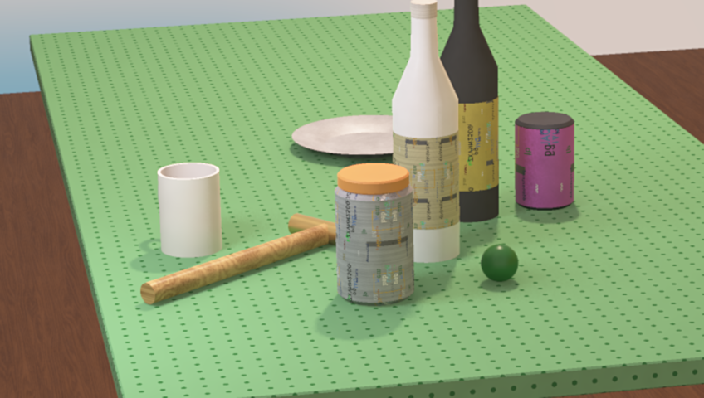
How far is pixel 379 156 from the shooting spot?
3.205 metres

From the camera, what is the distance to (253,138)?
10.893 feet

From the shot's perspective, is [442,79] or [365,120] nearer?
[442,79]

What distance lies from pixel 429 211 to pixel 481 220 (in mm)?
182

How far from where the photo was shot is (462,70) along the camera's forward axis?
112.83 inches

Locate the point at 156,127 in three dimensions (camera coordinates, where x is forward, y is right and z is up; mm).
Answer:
(3394, -278, 102)

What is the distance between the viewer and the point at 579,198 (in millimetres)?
3005

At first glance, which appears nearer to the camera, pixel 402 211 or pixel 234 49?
pixel 402 211

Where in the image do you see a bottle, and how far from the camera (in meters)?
(428, 140), 2.727 meters

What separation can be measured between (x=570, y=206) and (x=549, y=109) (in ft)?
1.614

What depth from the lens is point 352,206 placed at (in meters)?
2.594

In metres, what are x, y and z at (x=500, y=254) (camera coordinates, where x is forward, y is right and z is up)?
(2.674, 0.166, -0.063)

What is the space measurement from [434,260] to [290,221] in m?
0.203

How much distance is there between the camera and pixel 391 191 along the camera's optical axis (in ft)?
8.500

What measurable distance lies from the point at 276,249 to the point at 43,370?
2.374 m

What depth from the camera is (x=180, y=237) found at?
9.195ft

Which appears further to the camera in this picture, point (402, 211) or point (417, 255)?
point (417, 255)

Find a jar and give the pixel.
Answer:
[374,234]

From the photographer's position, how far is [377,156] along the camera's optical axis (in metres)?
3.204
